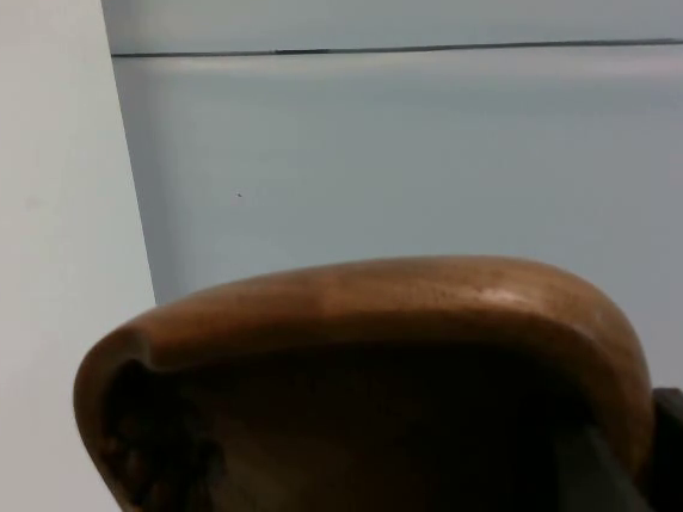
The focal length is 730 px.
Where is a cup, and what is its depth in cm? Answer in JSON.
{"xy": [362, 370], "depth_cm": 12.2}
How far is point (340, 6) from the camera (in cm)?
48.5
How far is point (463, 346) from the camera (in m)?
0.11
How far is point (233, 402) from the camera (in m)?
0.13
